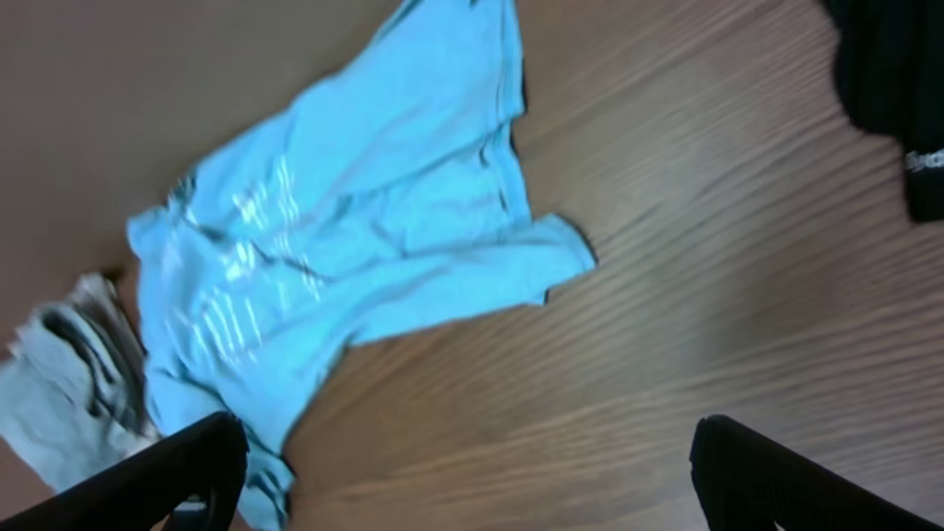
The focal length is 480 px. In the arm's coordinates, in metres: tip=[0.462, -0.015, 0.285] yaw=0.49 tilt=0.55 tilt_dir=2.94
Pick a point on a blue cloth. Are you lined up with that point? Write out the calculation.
Blue cloth: at (342, 235)
Going straight down, the gripper lands at: (638, 279)
Error right in the picture ≈ -0.278 m
Error up in the picture ≈ 0.028 m
Picture right, in the arm's axes = (cos(yaw), sin(yaw)) = (cos(0.49), sin(0.49)) = (0.882, 0.471)
Picture up, in the arm's axes = (-sin(yaw), cos(yaw)) = (-0.471, 0.882)
Move = error right × picture right + error up × picture up = -0.278 × (0.882, 0.471) + 0.028 × (-0.471, 0.882) = (-0.258, -0.106) m
Goal = tip + move = (0.462, -0.015) + (-0.258, -0.106) = (0.204, -0.121) m
Length of the move = √((-0.258)² + (-0.106)²) = 0.279 m
Lined up (within 0.02 m)? 0.279 ≥ 0.02, so no
